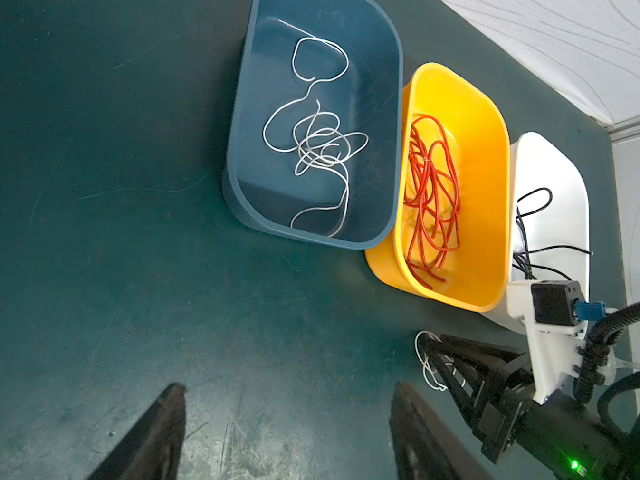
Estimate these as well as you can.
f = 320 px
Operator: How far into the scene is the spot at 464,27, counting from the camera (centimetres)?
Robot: ~51.0 cm
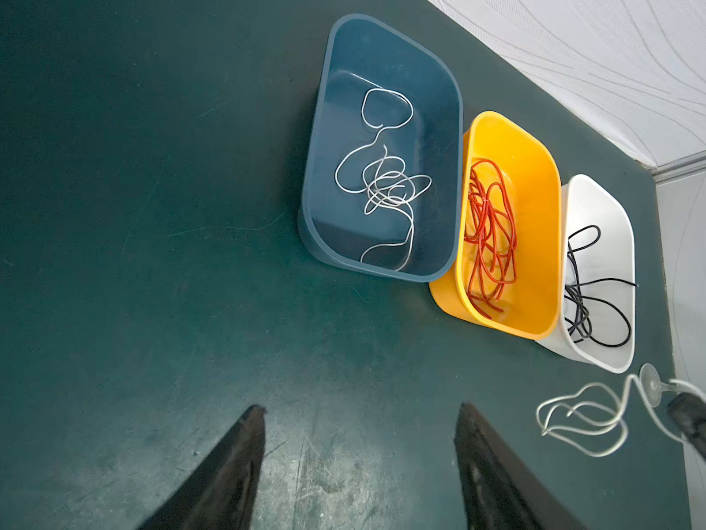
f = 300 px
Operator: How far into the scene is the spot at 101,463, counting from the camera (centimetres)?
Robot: ~21.6 cm
